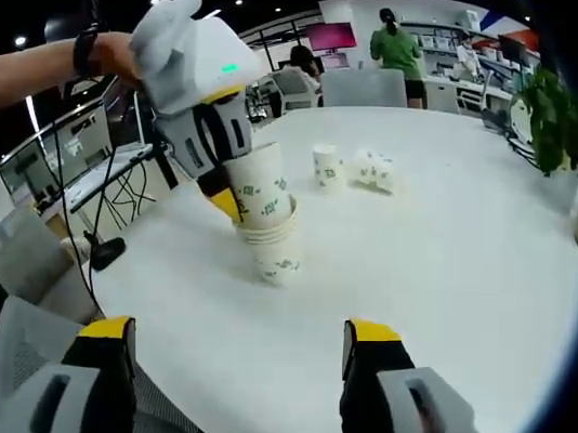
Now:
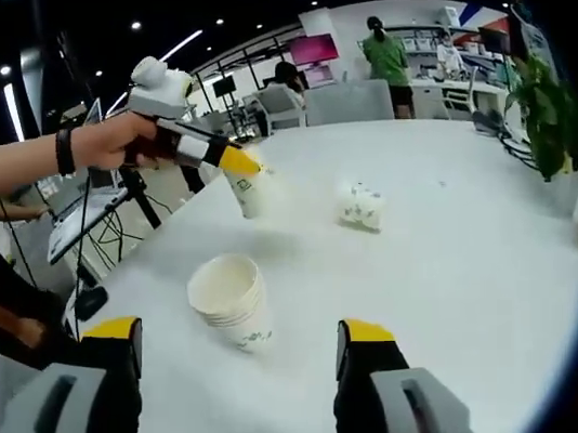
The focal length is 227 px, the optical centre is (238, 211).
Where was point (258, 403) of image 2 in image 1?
[283, 336]
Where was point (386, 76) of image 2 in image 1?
[399, 68]
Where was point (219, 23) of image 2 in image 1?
[238, 3]
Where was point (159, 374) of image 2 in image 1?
[181, 313]
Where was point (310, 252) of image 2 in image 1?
[327, 207]
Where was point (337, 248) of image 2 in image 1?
[352, 204]
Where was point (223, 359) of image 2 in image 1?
[248, 296]
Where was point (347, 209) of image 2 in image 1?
[364, 170]
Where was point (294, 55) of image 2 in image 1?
[312, 41]
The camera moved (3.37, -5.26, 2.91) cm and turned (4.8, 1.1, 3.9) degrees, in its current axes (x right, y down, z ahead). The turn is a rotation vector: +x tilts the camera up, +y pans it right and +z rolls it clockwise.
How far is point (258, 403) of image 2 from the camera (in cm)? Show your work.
Same point in image 1: (283, 336)
Lens distortion: too large to triangulate
Depth ≈ 17.4 cm
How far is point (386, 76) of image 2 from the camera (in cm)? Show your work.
Same point in image 1: (399, 68)
Lens distortion: too large to triangulate
Depth ≈ 148.1 cm
